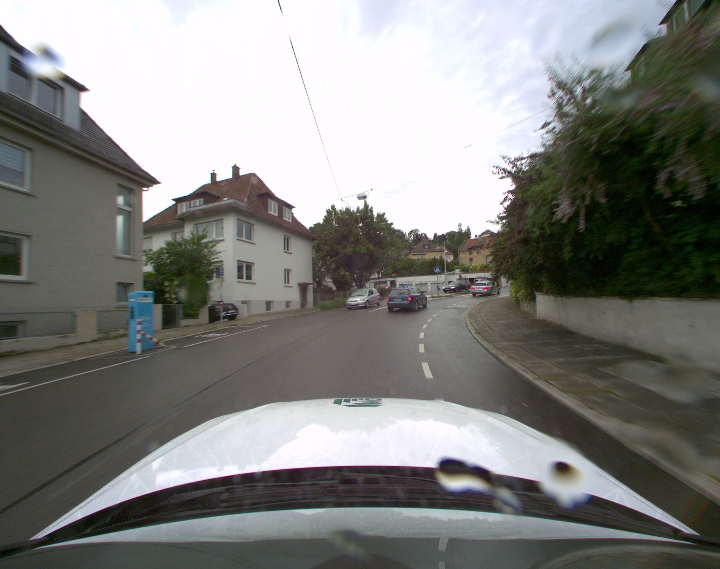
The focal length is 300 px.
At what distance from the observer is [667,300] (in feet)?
16.8

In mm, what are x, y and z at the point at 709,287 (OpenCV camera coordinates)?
(5203, 51, 4532)

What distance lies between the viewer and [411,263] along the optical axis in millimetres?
66533

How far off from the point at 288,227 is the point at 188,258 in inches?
437

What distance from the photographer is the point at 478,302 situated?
20782 mm

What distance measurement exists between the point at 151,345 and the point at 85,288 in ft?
17.6

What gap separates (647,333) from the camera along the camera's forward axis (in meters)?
5.58

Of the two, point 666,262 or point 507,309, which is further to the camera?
point 507,309

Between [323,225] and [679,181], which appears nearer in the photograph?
[679,181]

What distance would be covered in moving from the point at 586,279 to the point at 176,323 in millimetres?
16683

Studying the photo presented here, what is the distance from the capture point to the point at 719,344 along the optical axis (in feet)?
14.3

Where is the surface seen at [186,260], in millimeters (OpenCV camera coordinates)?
(-9648, -1285, 16185)

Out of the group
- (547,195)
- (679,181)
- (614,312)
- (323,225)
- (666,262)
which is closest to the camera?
(679,181)

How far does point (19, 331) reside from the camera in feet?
31.4

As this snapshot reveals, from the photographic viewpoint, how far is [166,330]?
1328 centimetres

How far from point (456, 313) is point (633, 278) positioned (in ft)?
32.4

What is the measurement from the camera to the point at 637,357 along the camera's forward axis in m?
5.32

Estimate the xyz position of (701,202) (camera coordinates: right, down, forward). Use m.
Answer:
(4.81, -1.13, 4.29)

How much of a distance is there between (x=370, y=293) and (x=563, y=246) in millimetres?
16645

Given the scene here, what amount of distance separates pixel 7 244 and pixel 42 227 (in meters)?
2.52

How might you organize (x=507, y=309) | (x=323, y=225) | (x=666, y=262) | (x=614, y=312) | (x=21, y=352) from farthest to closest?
(x=323, y=225)
(x=507, y=309)
(x=21, y=352)
(x=614, y=312)
(x=666, y=262)

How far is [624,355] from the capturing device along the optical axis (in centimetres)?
553

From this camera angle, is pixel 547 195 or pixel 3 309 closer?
pixel 547 195
